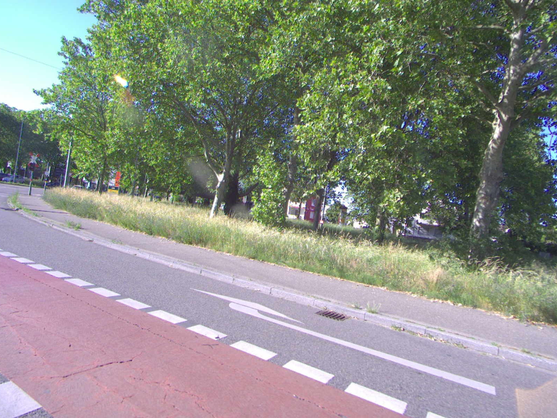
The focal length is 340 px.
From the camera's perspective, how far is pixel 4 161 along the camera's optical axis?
7479 centimetres

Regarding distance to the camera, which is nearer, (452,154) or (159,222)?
(452,154)

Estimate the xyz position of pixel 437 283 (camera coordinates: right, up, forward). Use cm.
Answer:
(372, -169, 797)

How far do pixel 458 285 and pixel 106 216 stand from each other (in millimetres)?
14771

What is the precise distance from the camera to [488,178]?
11065 mm

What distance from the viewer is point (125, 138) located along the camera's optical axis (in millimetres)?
23117

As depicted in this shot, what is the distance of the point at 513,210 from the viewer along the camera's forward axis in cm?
3806

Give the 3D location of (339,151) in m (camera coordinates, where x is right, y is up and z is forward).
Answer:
(1.92, 1.73, 10.77)

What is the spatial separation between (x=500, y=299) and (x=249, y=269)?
18.4ft

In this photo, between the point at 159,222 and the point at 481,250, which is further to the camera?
the point at 159,222

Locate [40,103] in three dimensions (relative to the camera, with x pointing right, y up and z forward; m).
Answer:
(-20.08, 8.53, 29.33)

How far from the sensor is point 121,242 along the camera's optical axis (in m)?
10.7

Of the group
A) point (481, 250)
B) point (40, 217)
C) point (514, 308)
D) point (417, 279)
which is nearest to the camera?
point (514, 308)

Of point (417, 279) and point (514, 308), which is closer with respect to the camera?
point (514, 308)

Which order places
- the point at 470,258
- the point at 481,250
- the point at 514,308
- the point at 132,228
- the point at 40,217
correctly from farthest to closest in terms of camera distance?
the point at 40,217 > the point at 132,228 > the point at 470,258 > the point at 481,250 > the point at 514,308

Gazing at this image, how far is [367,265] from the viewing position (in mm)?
9157

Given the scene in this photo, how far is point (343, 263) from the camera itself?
999cm

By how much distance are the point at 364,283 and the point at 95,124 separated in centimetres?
2966

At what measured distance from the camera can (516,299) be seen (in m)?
7.15

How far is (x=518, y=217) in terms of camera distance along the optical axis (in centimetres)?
4155

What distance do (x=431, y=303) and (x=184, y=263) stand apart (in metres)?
5.85

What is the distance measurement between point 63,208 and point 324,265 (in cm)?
1744

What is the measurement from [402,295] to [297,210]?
69570 mm
